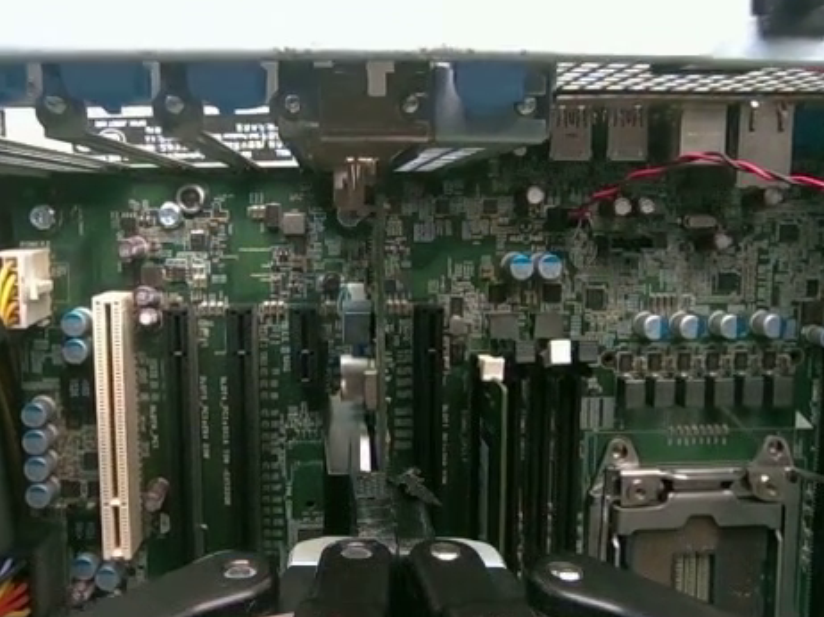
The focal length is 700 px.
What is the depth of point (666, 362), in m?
0.24
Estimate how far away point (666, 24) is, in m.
0.08
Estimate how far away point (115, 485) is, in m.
0.23
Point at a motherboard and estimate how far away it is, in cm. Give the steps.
Position in the image: (568, 336)
Edges: (24, 369), (821, 369)
Size in pixels = 821 - 24 = 797 px
True size: about 27.3 cm
Distance = focal length * true size / size in pixels = 700 * 27.3 / 797 = 24.0 cm
